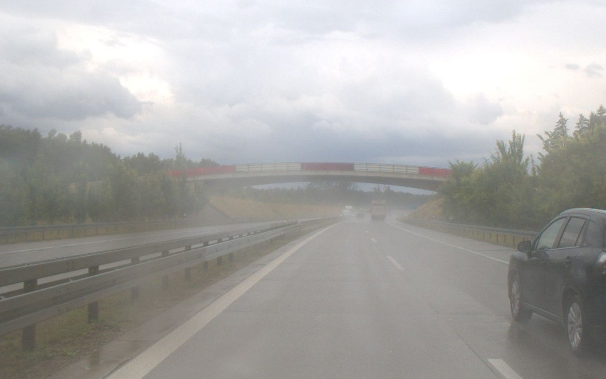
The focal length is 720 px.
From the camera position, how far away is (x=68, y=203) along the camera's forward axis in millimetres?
50102

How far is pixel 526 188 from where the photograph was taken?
4478cm

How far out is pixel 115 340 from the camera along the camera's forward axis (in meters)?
8.71

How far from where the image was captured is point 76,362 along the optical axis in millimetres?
7412

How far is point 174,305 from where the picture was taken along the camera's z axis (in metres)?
11.8

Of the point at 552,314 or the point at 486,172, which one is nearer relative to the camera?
the point at 552,314

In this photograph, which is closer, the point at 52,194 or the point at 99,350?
the point at 99,350

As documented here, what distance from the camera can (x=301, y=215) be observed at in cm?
5121

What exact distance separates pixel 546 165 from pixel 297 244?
16.3 meters

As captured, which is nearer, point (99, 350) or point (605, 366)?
point (605, 366)

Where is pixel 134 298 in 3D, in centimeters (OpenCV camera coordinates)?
(-295, 183, 1279)

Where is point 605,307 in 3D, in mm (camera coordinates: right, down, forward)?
(2474, 921, 5689)

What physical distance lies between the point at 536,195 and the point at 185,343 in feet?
130

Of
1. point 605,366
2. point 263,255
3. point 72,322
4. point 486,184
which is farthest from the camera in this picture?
point 486,184

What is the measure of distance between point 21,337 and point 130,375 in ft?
10.6

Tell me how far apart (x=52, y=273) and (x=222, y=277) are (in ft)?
28.9

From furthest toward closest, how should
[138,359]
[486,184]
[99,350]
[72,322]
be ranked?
[486,184] > [72,322] > [99,350] > [138,359]

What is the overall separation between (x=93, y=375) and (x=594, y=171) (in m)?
30.0

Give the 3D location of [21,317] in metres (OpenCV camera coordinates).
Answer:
(-2.61, 1.15, 6.86)

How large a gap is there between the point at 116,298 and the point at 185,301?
1.50 metres

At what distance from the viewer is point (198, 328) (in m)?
9.43

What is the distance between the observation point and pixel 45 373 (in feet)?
22.8

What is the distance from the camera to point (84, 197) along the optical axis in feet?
173
